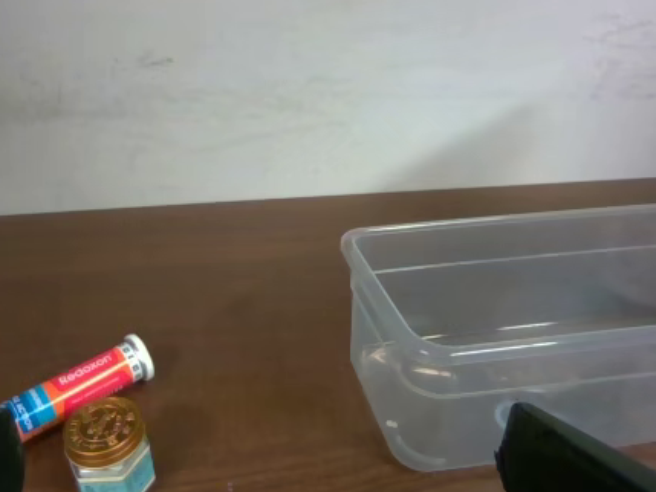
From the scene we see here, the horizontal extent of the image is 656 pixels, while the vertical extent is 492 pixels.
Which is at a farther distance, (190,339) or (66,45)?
(66,45)

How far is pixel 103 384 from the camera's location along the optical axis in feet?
0.988

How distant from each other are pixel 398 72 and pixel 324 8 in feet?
0.369

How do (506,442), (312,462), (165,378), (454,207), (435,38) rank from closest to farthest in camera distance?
(506,442), (312,462), (165,378), (435,38), (454,207)

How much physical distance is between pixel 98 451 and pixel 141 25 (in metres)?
0.441

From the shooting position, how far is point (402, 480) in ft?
0.927

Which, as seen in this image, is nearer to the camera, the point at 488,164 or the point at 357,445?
the point at 357,445

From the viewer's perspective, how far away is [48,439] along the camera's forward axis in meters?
0.284

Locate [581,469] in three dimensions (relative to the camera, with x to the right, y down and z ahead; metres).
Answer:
(0.037, 0.033, 0.076)

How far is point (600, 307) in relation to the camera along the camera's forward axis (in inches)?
16.44

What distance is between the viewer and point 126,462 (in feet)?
0.763

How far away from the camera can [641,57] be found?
0.654m

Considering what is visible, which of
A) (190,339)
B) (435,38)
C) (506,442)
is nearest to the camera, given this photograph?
(506,442)

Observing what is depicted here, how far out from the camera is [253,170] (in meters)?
0.607

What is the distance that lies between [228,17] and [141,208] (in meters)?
0.241

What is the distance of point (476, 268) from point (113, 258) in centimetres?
34.1

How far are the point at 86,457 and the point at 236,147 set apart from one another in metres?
0.424

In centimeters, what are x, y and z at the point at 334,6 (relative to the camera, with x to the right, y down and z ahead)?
(0.5, -25.7, 54.3)

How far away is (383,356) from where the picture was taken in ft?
0.863

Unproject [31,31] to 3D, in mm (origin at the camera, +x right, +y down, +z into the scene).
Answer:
(-305, -222, 480)

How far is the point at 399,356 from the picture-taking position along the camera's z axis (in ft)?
0.787

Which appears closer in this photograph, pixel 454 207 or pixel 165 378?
pixel 165 378

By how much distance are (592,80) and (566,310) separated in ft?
1.232
